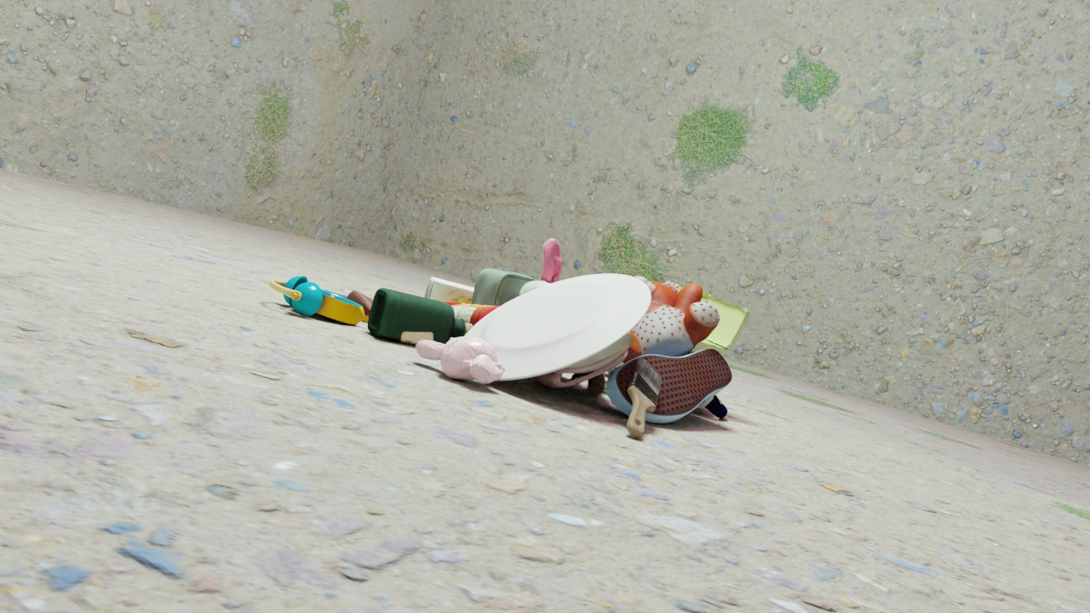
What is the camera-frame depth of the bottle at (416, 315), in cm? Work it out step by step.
Edges: (370, 309), (466, 331)
Real size parallel to the image plane ≈ 12.7 cm
Size in pixels = √((466 − 370)² + (331 − 309)²) = 98 px
Focal length ≈ 780 px
Distance = focal length × real size ÷ size in pixels = 780 × 12.7 ÷ 98 = 101.1 cm
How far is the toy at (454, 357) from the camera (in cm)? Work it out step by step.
Edges: (415, 348), (501, 365)
Real size parallel to the image plane ≈ 9.5 cm
Size in pixels = √((501 − 415)² + (365 − 348)²) = 88 px
Distance = focal length × real size ÷ size in pixels = 780 × 9.5 ÷ 88 = 84.2 cm
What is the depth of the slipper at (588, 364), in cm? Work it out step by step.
Edges: (538, 382), (631, 338)
Real size parallel to the image plane ≈ 12.6 cm
Size in pixels = √((631 − 538)² + (382 − 338)²) = 103 px
Distance = focal length × real size ÷ size in pixels = 780 × 12.6 ÷ 103 = 95.4 cm
